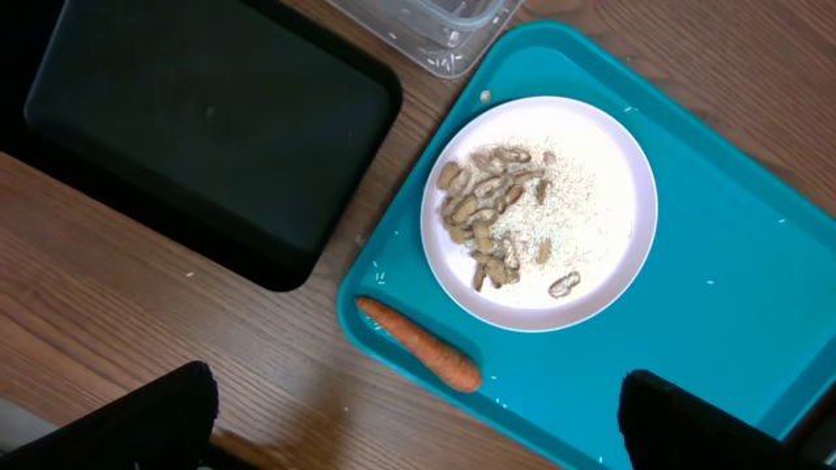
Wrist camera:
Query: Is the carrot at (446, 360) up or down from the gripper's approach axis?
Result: Shift down.
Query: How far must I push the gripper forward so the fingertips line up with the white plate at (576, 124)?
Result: Around 26.6 cm to go.
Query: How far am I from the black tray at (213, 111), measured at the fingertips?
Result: Roughly 31.4 cm.
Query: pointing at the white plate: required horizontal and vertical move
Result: Move 12.3 cm right and 0.5 cm up.
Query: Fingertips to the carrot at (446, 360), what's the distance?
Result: 26.5 cm, roughly.
